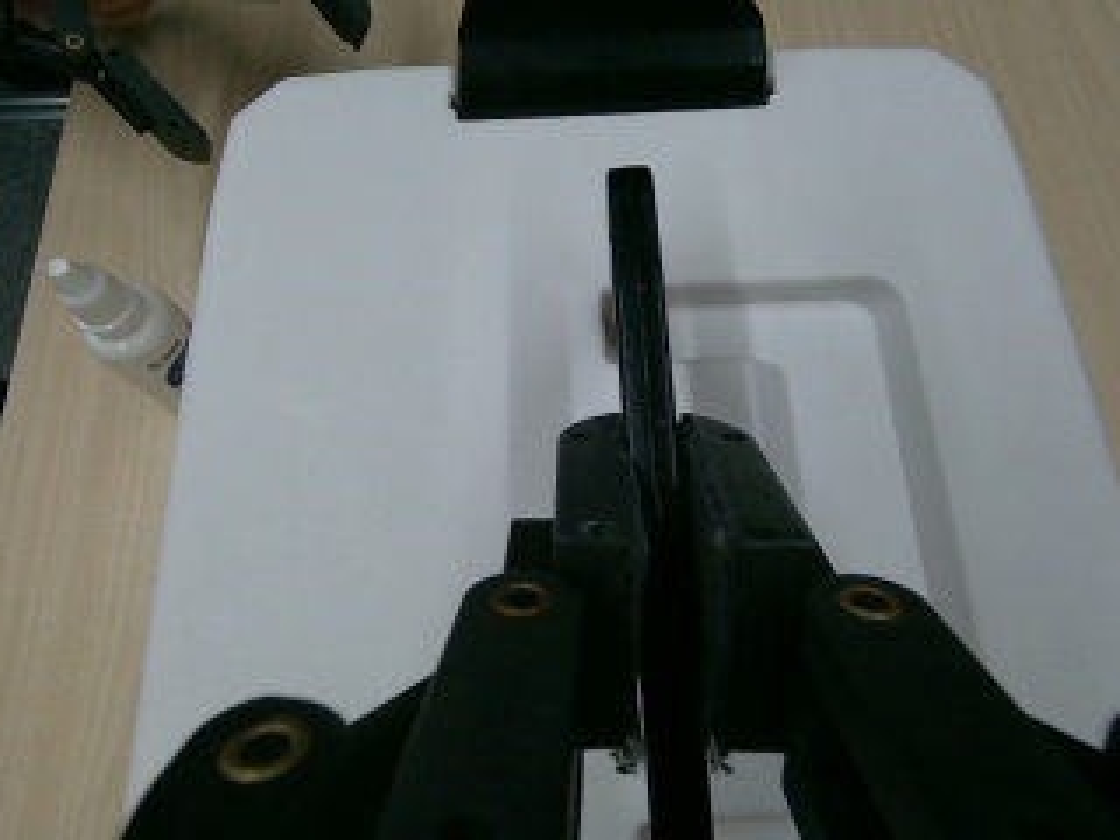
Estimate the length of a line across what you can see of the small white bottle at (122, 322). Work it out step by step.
Actual span ≈ 2.8 cm
Edges: (98, 356), (150, 286)
Span in the image = √((150 − 98)² + (356 − 286)²) = 87 px
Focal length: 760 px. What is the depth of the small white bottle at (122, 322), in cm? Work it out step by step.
Depth = focal length × actual span / span in the image = 760 × 2.8 / 87 = 24.5 cm
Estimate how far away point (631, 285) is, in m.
0.10
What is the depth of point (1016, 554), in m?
0.13
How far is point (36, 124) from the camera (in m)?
1.14
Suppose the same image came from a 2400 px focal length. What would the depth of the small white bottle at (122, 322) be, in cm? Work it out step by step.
Depth = focal length × actual span / span in the image = 2400 × 2.8 / 87 = 77.2 cm
